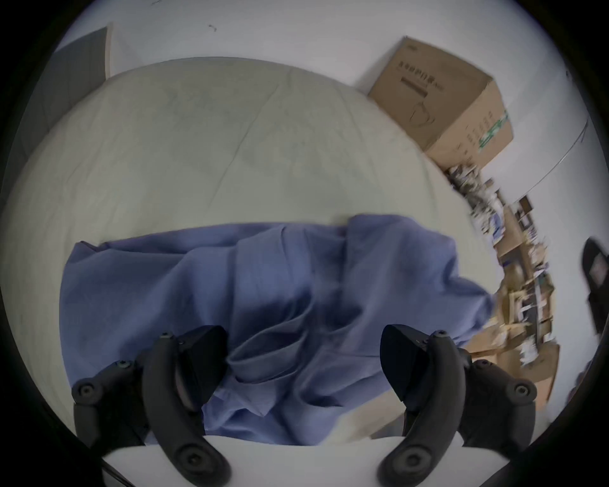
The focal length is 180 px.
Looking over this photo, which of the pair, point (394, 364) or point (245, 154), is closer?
point (394, 364)

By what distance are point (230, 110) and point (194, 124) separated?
0.226ft

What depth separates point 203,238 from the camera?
12.7cm

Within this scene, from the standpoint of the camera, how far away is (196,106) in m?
0.196

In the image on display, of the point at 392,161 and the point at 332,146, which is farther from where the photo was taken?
the point at 392,161

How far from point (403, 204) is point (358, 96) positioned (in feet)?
2.204

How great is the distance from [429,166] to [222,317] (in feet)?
2.286

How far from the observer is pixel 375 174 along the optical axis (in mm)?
272

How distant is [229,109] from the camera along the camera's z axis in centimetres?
21.5

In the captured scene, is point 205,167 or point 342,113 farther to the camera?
point 342,113

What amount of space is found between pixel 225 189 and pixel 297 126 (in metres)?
0.180

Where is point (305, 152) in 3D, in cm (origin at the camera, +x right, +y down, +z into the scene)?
(0.1, -12.6, 22.5)

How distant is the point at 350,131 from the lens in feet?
1.056

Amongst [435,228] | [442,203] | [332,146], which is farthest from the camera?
[442,203]

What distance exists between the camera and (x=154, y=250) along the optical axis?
109 mm

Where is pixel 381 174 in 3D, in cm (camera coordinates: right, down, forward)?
(13.3, -12.1, 28.1)

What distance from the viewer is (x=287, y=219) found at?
168mm

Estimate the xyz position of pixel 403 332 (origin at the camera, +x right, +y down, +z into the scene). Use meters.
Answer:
(0.051, 0.046, 0.077)

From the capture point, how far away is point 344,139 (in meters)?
0.288

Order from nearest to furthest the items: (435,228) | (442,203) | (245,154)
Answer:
1. (245,154)
2. (435,228)
3. (442,203)

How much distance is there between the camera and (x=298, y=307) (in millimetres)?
117

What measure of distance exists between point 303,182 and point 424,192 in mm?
315

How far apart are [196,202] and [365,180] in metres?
0.226
